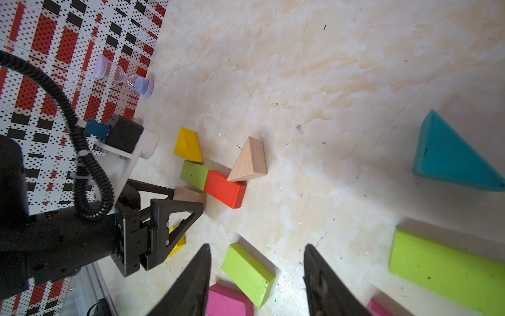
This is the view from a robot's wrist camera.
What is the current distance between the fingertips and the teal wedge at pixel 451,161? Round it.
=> 13cm
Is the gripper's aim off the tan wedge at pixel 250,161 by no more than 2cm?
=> yes
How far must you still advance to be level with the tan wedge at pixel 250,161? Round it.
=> 11cm
